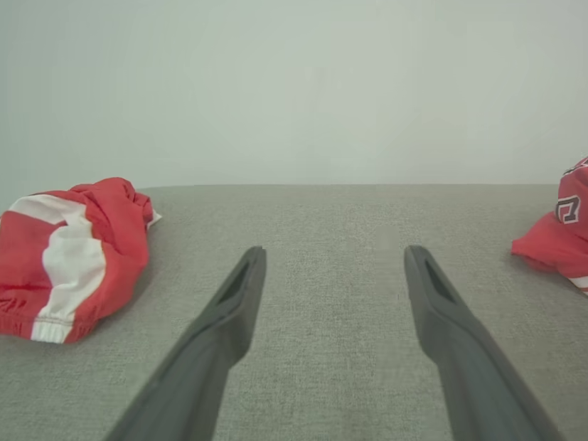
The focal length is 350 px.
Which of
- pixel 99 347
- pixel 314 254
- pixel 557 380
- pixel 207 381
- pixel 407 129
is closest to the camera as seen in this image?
pixel 207 381

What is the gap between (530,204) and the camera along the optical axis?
0.38m

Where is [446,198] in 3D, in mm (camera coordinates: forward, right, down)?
(405, 184, -27)

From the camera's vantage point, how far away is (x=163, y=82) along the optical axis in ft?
2.02

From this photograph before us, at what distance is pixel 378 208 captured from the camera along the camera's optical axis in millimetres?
389

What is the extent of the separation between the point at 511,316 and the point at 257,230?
240 mm

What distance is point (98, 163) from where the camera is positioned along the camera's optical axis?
0.69 metres

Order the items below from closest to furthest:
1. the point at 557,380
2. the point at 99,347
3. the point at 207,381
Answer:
the point at 207,381 < the point at 557,380 < the point at 99,347

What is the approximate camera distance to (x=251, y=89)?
0.61m

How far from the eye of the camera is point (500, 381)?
0.06 m

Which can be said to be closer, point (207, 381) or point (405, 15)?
point (207, 381)

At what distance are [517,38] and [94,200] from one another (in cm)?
62.9

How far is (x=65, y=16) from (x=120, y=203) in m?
0.43

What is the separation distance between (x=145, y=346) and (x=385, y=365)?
6.42 inches

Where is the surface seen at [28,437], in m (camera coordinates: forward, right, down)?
(0.196, -0.152, 0.124)

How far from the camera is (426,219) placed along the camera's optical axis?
35.5 centimetres

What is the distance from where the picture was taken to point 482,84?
0.56m

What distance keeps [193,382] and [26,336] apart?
0.23 meters

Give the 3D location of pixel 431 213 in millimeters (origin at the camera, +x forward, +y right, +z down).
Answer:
(367, 151, -8)

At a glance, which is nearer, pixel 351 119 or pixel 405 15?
pixel 405 15

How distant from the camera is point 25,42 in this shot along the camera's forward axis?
60.4 cm

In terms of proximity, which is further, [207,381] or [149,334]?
[149,334]

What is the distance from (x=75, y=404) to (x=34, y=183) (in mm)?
658
